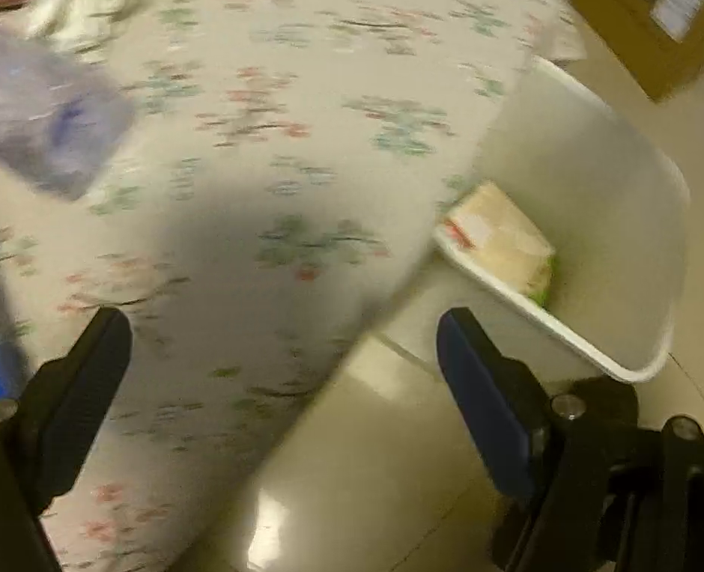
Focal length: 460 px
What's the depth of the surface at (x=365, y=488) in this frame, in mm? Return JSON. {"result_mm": 472}
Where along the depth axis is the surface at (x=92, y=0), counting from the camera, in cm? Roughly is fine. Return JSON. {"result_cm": 18}
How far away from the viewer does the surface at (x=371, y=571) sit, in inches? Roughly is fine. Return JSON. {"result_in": 18}
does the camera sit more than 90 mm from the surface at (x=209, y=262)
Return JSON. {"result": true}
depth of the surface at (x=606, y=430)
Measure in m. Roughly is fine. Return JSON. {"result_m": 0.07}
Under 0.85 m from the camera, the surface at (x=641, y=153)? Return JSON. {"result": true}
